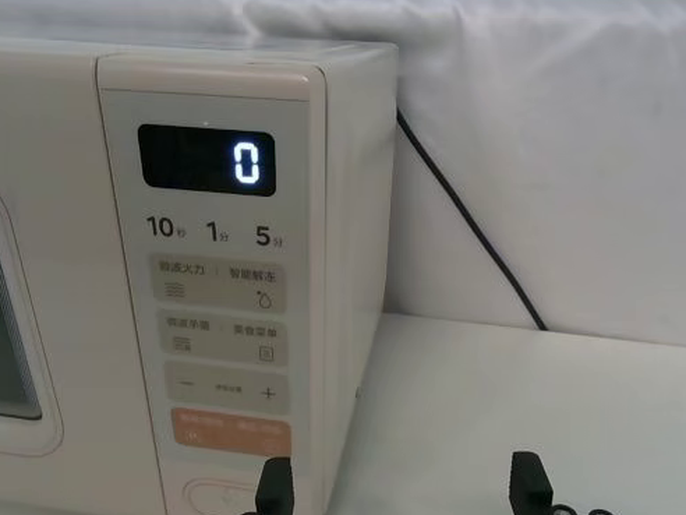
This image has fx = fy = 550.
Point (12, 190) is 20.4 cm above the tabletop.
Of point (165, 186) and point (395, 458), point (165, 186) is higher.
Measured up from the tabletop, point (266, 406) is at 11.2 cm.
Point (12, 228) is 18.6 cm above the tabletop.
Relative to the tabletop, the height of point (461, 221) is 10.7 cm.
